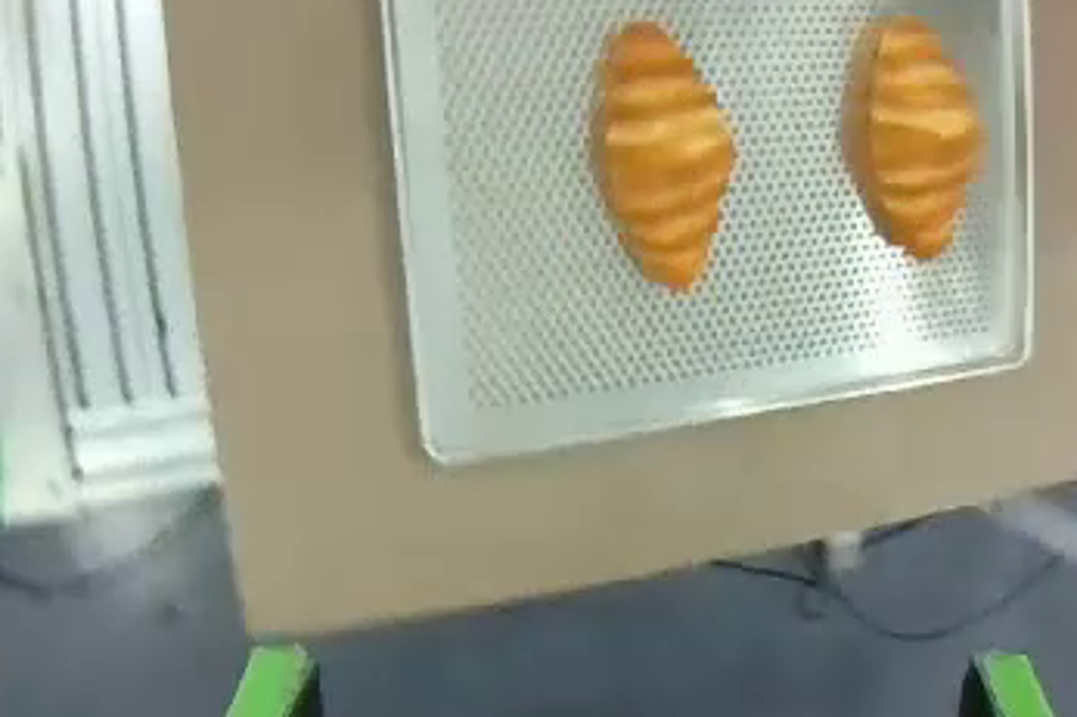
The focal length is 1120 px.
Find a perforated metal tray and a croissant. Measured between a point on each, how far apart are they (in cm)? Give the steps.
Perforated metal tray: at (541, 339), depth: about 62.3 cm
Croissant: at (665, 153), depth: about 57.7 cm
Gap across the image: about 11.8 cm
Depth gap = 62.3 - 57.7 = 4.6 cm
Straight-line distance = sqrt(gap across the image^2 + depth gap^2) = sqrt(11.8^2 + 4.6^2) = 12.7 cm
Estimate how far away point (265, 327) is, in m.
0.571
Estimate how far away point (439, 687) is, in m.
1.631
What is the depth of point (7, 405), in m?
0.625
